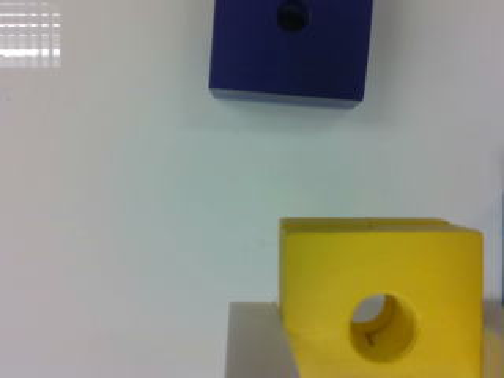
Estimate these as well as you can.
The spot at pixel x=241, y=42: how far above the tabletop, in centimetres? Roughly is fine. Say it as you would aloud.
three centimetres
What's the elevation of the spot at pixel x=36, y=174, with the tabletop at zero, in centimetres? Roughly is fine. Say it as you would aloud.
zero centimetres
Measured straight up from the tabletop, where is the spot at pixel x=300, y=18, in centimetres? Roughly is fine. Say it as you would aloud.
two centimetres
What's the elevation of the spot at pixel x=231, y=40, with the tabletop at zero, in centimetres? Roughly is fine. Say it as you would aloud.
three centimetres
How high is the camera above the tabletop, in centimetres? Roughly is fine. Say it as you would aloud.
twenty-eight centimetres
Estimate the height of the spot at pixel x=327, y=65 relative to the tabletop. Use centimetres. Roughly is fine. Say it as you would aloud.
three centimetres
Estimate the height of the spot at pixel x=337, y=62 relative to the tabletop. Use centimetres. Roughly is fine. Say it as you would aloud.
three centimetres
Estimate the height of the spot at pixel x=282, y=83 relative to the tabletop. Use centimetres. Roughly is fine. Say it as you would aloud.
three centimetres
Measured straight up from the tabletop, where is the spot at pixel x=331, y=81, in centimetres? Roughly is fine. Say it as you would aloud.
three centimetres
